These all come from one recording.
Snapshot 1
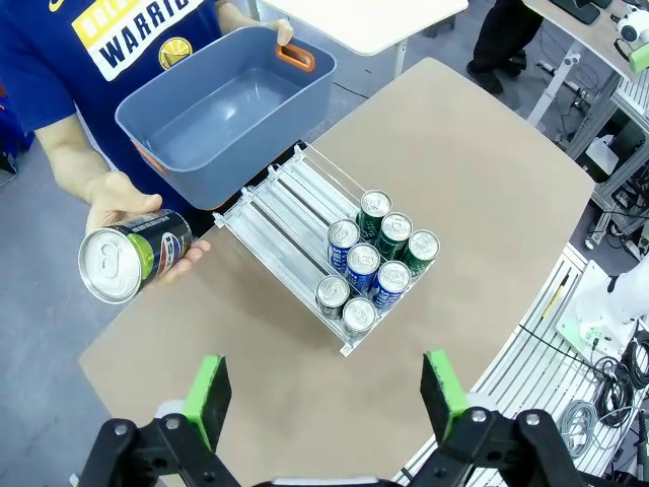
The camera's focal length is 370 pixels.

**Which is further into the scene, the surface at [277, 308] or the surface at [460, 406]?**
the surface at [277, 308]

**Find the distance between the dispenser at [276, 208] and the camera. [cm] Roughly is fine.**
about 74 cm

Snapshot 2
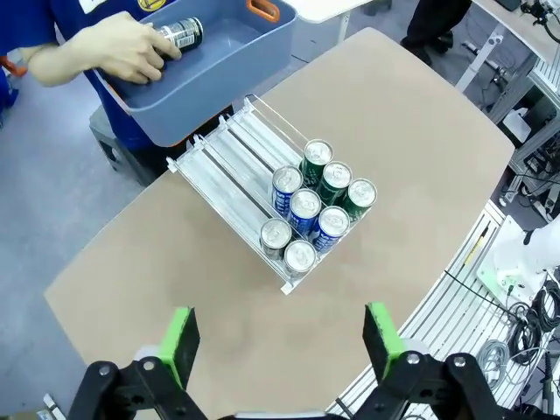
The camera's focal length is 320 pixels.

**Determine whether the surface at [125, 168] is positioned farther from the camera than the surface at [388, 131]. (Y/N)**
Y

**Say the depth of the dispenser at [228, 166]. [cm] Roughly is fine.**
about 68 cm

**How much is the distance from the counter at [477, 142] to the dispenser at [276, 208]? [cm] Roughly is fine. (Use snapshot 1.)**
about 50 cm

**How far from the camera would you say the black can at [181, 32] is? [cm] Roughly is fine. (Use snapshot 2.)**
about 42 cm

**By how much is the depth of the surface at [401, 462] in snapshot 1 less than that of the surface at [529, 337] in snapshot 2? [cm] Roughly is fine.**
12 cm

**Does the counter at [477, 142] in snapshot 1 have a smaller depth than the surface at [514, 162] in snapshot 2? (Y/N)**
Y

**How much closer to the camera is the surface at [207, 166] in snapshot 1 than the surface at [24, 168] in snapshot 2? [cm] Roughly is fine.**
120 cm

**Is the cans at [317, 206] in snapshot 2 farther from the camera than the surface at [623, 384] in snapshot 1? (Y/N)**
N

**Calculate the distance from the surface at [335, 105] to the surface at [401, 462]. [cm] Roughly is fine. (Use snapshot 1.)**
about 193 cm

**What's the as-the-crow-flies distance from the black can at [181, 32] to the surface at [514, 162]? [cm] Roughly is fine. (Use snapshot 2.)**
about 201 cm

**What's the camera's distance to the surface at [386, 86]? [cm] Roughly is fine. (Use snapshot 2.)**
about 77 cm

